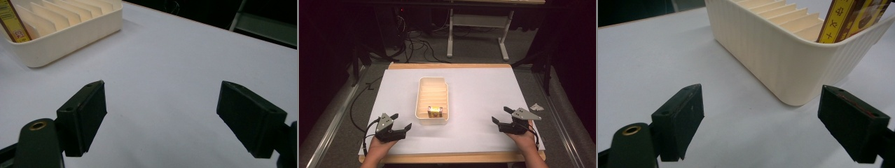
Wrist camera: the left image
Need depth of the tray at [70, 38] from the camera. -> About 261 mm.
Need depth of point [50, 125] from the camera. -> About 61 mm.
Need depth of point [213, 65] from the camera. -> About 275 mm.
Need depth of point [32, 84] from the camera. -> About 225 mm.
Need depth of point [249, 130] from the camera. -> About 75 mm.
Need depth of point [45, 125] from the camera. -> About 61 mm.
